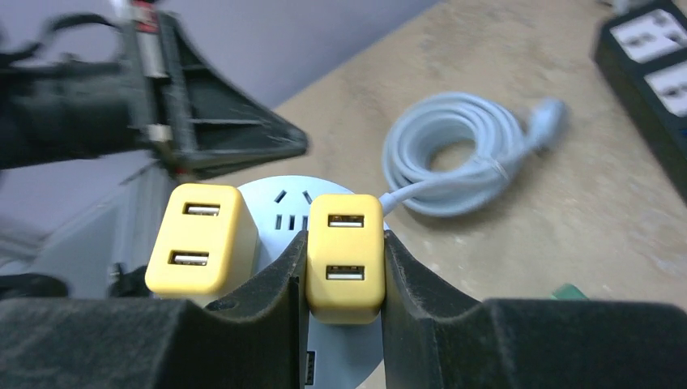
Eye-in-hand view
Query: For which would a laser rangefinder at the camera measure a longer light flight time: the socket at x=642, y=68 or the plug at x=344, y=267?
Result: the socket
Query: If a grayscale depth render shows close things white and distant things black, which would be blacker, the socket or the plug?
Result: the socket
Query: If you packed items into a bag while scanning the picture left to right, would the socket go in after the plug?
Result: yes
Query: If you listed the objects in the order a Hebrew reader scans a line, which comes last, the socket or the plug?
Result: the plug
